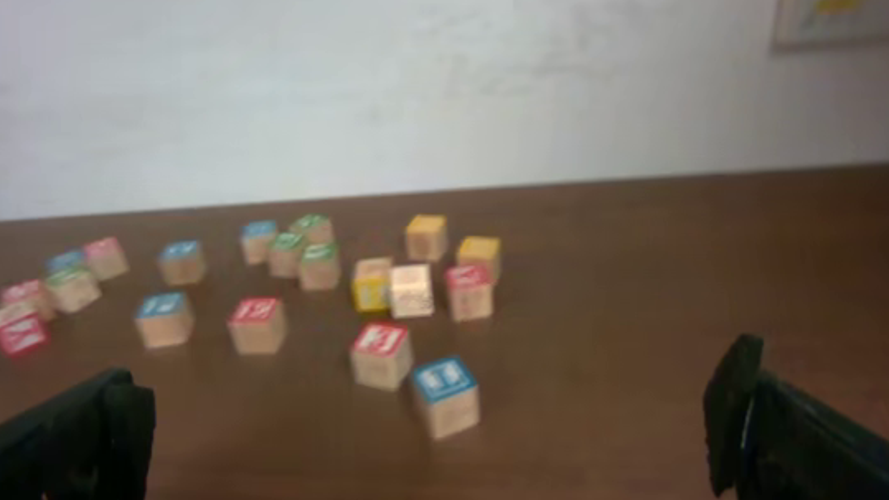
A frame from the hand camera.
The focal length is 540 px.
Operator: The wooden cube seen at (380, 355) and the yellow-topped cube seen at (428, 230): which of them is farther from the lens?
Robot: The yellow-topped cube is farther.
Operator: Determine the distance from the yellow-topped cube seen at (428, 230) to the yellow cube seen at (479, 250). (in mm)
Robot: Just about 62 millimeters.
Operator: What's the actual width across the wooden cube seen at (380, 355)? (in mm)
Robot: That'd be about 42 millimeters.
